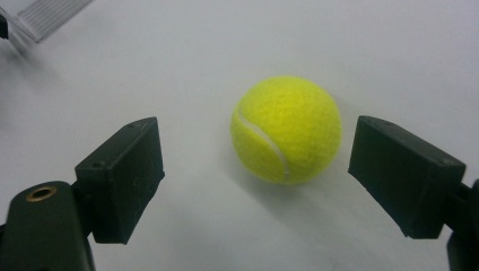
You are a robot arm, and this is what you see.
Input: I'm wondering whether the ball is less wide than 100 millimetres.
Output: Yes
